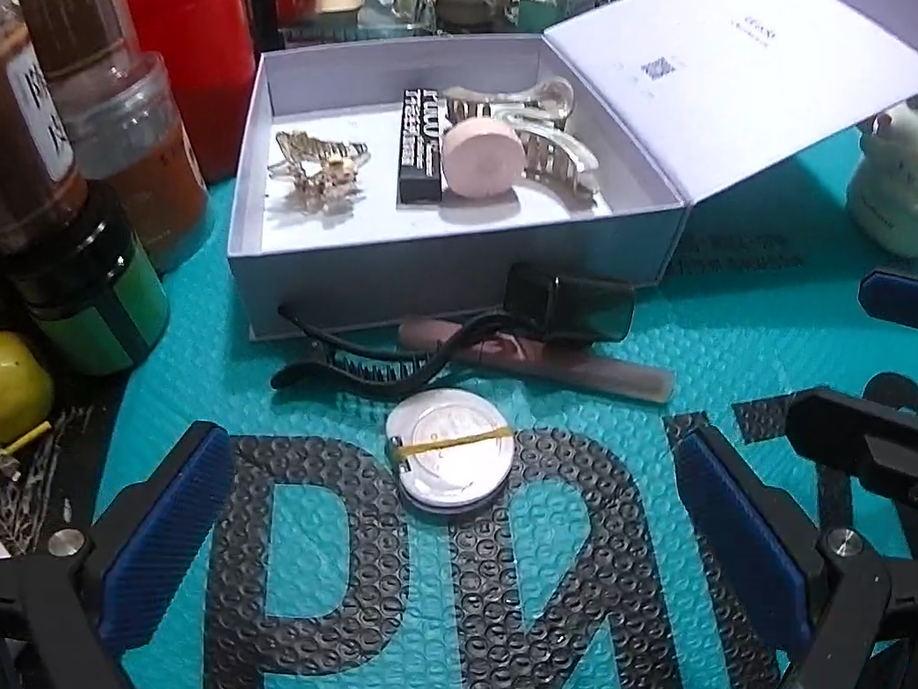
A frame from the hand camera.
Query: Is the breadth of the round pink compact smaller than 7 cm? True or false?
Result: true
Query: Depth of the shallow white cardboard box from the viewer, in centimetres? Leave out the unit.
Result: 29.3
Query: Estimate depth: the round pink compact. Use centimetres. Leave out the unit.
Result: 31.1
